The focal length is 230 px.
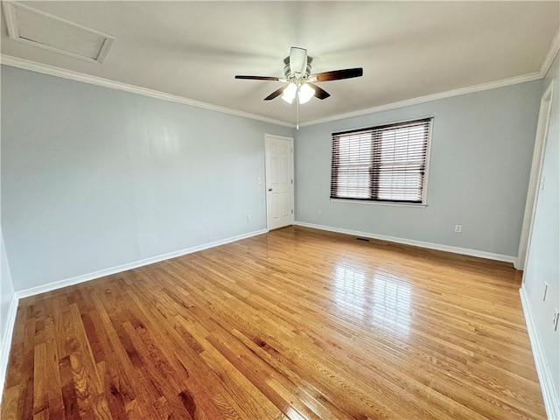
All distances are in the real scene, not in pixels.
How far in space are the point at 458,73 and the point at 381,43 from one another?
1.36m

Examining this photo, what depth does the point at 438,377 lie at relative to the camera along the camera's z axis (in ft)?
4.58

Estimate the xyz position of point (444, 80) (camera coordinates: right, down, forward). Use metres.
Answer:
(2.07, -1.64, 2.86)

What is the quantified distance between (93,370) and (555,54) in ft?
15.1

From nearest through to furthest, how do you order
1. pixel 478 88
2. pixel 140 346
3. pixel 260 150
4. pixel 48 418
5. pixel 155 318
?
pixel 48 418, pixel 140 346, pixel 155 318, pixel 478 88, pixel 260 150

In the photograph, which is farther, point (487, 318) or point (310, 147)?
point (310, 147)

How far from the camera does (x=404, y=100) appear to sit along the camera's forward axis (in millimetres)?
3631

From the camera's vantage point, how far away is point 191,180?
3688 mm

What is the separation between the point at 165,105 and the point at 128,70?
0.79m

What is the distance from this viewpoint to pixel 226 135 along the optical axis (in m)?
4.08

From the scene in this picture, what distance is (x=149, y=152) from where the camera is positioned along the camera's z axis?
126 inches

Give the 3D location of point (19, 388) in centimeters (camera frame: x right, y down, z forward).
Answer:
(-158, 108, 138)

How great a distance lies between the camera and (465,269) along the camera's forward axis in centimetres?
291

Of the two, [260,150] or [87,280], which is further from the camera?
[260,150]

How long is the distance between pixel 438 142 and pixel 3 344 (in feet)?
16.9

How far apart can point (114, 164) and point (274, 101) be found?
8.09 ft

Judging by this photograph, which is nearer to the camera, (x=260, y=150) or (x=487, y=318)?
(x=487, y=318)

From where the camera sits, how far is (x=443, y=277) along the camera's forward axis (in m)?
2.68

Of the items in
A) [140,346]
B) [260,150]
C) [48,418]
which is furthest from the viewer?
[260,150]

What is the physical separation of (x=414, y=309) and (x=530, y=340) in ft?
2.43

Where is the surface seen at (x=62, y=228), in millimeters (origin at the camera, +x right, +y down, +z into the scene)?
(-2499, 216, 2609)

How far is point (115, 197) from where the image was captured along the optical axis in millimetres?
2951

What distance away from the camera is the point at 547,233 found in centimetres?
174
